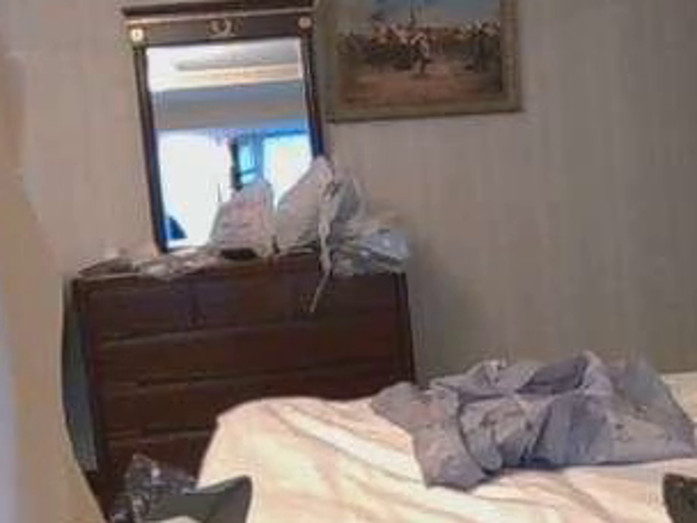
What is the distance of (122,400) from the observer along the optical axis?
3203mm

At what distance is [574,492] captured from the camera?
109.9 centimetres

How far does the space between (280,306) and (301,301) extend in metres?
0.074

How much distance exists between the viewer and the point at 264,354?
3.226 metres

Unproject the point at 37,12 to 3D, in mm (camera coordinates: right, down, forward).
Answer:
(-1199, -963, 3611)

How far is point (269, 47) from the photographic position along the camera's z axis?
364.2 centimetres

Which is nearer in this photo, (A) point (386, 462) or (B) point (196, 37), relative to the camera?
(A) point (386, 462)

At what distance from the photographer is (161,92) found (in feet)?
11.852

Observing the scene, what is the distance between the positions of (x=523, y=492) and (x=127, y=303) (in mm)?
2293

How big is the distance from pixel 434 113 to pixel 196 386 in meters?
1.475

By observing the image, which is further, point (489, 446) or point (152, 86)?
point (152, 86)

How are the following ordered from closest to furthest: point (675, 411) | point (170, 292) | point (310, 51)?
point (675, 411) < point (170, 292) < point (310, 51)

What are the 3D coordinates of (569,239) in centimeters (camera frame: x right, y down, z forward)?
(94.4, -9.2, 380.1)

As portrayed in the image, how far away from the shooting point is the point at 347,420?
1621 millimetres

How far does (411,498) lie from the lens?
1147 mm

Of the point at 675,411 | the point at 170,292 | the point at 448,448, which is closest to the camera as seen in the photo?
the point at 448,448

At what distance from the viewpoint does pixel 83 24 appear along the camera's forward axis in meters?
3.625

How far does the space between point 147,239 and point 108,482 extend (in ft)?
3.169

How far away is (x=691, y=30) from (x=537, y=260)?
119.7cm

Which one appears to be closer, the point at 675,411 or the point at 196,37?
the point at 675,411

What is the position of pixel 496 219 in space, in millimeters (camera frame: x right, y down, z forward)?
(624, -177, 3776)

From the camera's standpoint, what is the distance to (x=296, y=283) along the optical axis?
3.227m

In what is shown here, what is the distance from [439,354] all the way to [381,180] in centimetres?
76.4
